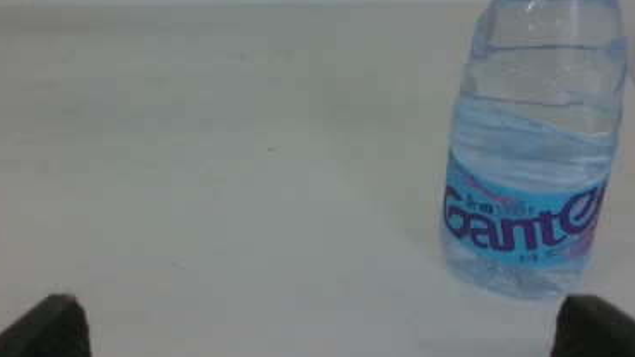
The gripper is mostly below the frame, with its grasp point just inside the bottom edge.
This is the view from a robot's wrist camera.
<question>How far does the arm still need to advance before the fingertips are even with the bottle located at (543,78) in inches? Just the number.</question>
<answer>6.9</answer>
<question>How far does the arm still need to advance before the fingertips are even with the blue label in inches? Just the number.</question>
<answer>7.1</answer>
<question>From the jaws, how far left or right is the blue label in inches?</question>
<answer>3.6 to the right</answer>
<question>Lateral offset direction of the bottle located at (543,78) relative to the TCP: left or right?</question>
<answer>right</answer>
